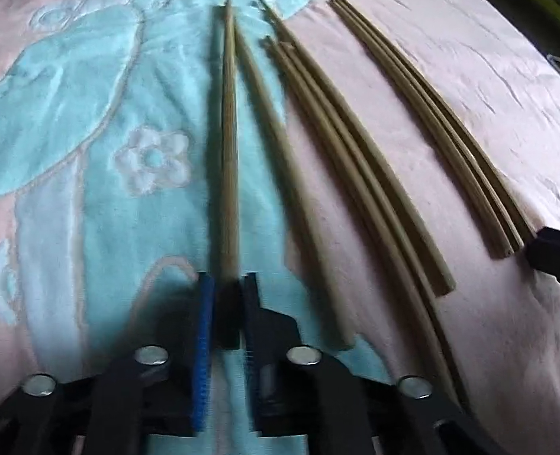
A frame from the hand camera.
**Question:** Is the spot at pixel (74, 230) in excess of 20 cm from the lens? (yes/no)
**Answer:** No

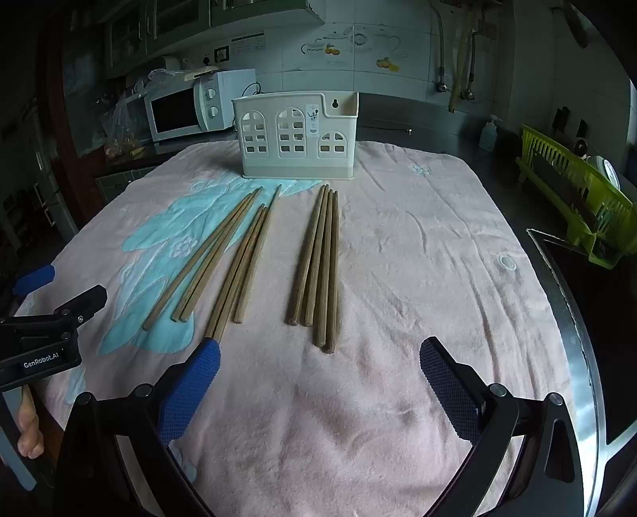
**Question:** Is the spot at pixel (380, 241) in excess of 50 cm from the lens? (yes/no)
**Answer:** No

